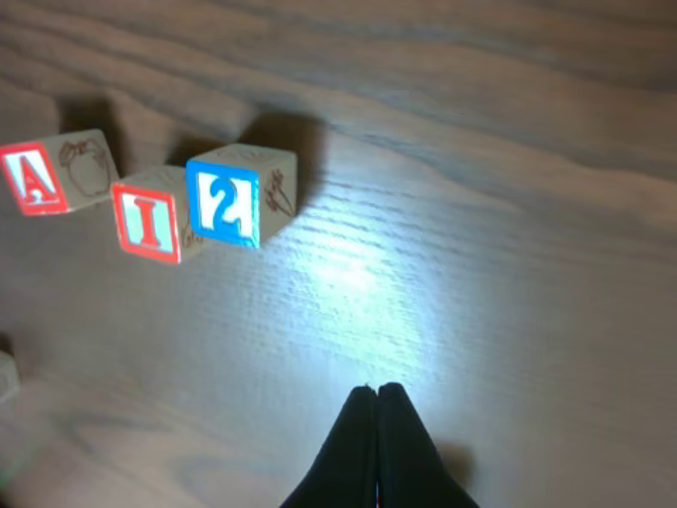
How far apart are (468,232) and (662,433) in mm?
114

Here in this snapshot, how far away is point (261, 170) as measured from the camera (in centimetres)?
16.1

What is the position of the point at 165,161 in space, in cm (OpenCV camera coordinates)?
(-7.6, -4.1, 20.8)

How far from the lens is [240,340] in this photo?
23.7cm

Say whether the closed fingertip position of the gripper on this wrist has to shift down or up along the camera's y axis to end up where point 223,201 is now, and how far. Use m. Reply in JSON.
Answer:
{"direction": "up", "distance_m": 0.053}

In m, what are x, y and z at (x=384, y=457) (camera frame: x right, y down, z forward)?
(0.007, 0.029, 0.066)

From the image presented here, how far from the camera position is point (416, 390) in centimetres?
20.9

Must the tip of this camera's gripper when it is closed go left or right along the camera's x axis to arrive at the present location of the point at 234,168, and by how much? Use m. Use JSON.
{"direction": "left", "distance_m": 0.042}

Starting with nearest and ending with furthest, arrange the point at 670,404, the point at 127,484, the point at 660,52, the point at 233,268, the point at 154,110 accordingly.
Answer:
the point at 660,52 → the point at 670,404 → the point at 154,110 → the point at 233,268 → the point at 127,484

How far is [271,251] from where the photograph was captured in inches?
8.14

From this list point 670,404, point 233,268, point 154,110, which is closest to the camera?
point 670,404

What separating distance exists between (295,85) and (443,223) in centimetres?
7.6

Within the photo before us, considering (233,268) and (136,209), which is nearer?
(136,209)

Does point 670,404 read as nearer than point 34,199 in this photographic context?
Yes

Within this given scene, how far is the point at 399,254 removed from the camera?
0.184 m

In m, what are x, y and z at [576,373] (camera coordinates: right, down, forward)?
(0.095, 0.048, 0.176)

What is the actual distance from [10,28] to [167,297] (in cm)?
13.7

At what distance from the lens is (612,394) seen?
0.174 metres

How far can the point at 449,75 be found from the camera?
15.0cm

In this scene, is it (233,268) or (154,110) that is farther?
(233,268)

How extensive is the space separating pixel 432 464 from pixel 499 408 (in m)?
0.148

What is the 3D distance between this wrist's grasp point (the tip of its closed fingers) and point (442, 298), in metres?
0.098

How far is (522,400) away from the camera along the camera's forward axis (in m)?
0.190

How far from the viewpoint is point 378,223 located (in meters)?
0.182

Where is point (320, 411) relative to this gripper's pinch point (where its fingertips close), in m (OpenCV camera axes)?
(-0.015, 0.046, 0.142)

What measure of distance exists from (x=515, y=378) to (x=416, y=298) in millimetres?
54

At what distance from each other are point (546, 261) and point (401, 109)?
7.7 cm
